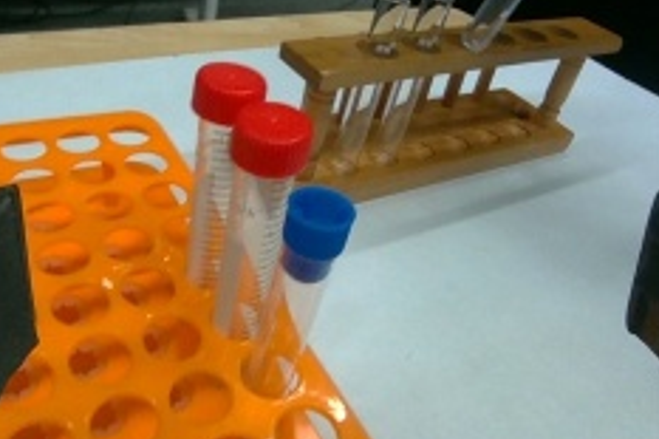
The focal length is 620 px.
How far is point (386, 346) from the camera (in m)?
0.265
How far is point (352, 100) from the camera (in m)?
0.323
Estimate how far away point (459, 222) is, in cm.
34.8
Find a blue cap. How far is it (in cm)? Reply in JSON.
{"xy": [318, 219], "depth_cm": 14.1}
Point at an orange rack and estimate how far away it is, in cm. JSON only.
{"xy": [128, 437], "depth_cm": 16.7}
